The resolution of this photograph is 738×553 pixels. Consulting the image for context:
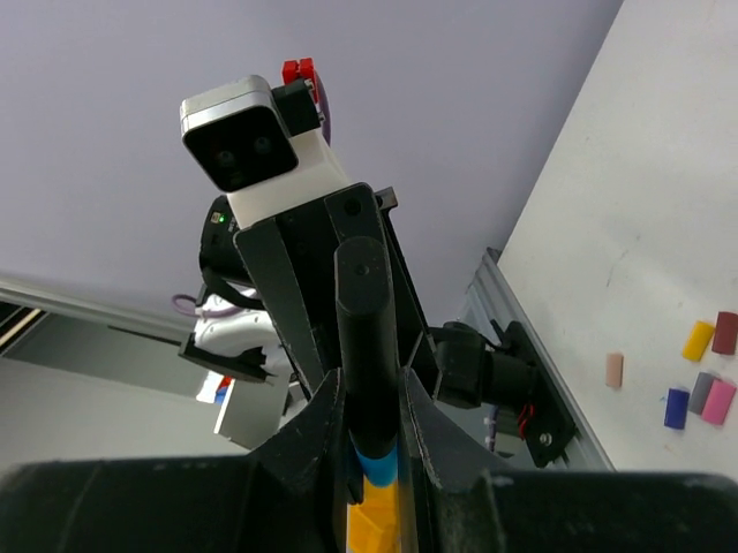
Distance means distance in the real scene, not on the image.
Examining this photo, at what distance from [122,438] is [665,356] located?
8.434 feet

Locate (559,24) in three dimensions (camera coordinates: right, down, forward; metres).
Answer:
(0.250, -0.357, 0.617)

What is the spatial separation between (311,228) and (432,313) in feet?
2.188

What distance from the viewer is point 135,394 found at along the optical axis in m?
2.496

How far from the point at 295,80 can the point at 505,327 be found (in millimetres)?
518

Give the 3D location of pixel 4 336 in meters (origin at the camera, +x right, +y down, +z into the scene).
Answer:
(-2.105, 0.299, 2.520)

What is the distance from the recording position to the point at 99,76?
619mm

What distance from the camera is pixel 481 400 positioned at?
1.680ft

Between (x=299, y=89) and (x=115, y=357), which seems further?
(x=115, y=357)

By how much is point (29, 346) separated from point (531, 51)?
300.7 centimetres

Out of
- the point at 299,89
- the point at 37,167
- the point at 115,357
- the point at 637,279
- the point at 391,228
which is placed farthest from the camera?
the point at 115,357

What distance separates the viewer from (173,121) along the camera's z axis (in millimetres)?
654

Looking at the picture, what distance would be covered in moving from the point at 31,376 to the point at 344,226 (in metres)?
2.951

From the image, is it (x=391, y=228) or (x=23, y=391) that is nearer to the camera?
(x=391, y=228)

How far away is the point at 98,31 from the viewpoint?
59.1 cm

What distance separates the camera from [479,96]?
2.169ft

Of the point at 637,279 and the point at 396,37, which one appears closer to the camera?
the point at 637,279

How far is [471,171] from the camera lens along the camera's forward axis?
71.9 cm

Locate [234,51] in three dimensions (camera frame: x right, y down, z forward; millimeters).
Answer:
(-196, -318, 614)

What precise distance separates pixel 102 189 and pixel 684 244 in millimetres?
770

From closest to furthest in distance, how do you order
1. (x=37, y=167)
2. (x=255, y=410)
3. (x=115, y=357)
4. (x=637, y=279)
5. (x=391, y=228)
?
(x=391, y=228) → (x=637, y=279) → (x=37, y=167) → (x=255, y=410) → (x=115, y=357)

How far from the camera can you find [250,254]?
201mm

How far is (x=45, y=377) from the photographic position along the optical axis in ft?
8.008
